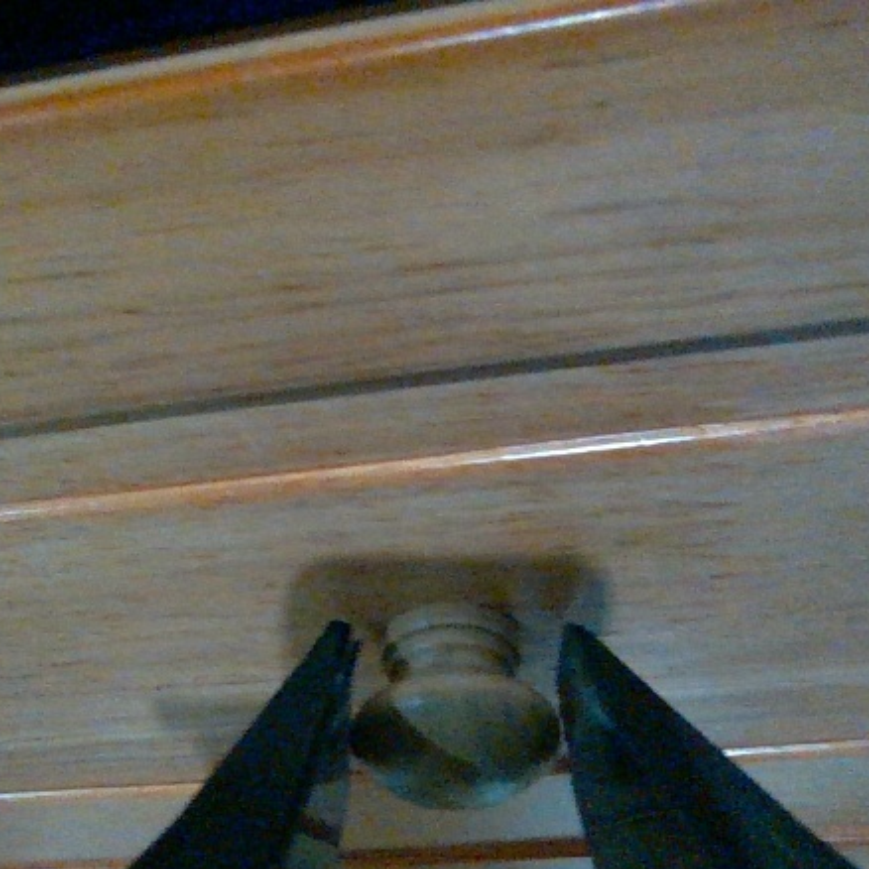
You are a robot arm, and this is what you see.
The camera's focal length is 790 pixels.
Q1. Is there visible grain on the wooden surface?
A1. Yes, there is.

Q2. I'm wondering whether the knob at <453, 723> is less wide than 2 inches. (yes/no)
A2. Yes.

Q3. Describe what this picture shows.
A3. Two dark gripper fingers sit on either side of a round knob attached to a light brown wooden surface with horizontal edges and a dark gap, which looks like the front of a set of drawers.

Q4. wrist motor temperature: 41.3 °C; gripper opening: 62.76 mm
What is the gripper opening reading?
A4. The gripper opening reads 62.76 mm.

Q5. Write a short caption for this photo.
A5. A gripper's two dark fingers close in on a rounded knob on a wooden front.

